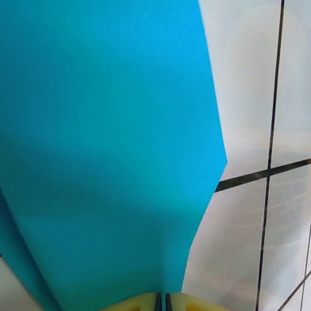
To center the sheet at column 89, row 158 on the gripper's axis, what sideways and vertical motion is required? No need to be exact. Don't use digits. two centimetres to the left and five centimetres up
